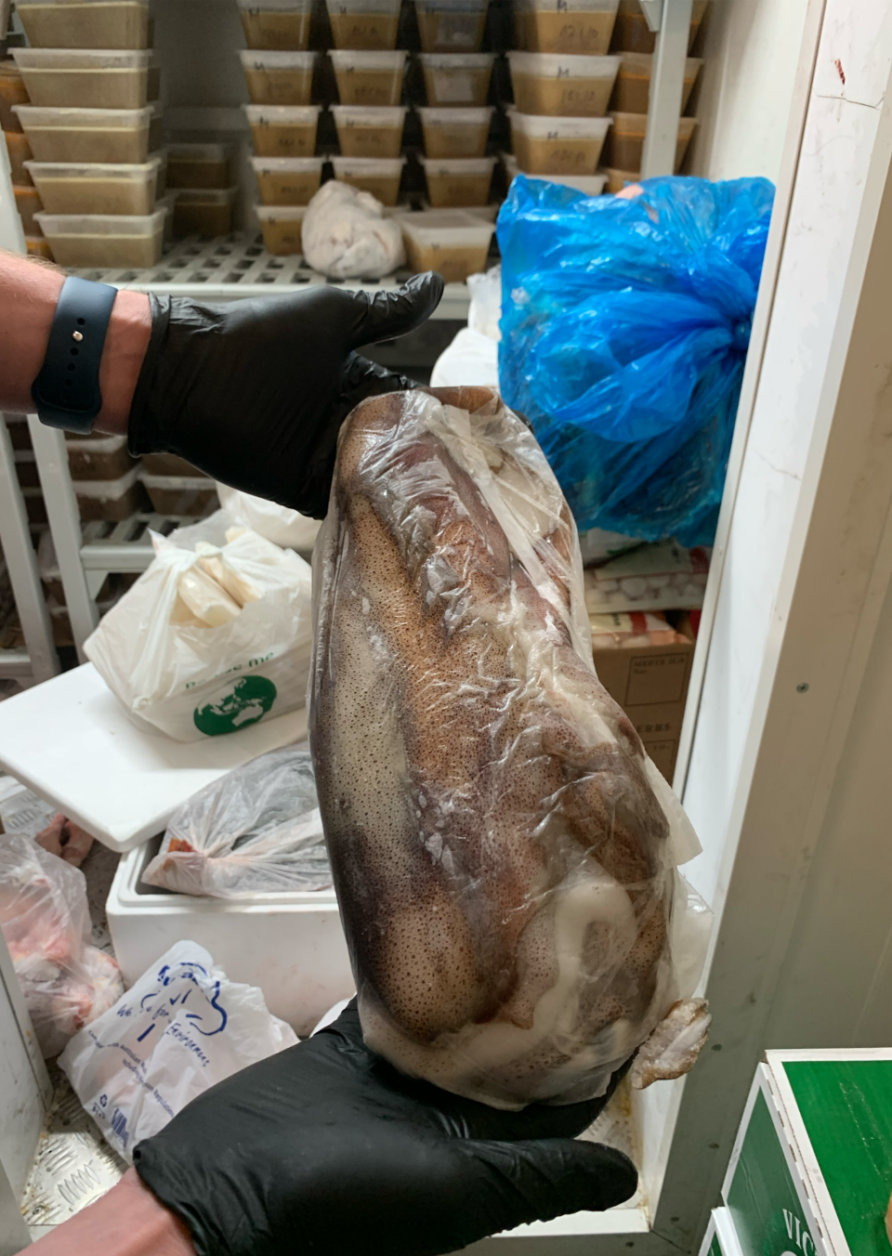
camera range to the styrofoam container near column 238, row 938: 39.4 inches
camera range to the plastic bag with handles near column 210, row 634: 41.4 inches
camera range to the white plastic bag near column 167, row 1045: 36.9 inches
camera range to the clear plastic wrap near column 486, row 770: 22.3 inches
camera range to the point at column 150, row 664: 41.9 inches
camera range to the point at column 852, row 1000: 31.5 inches
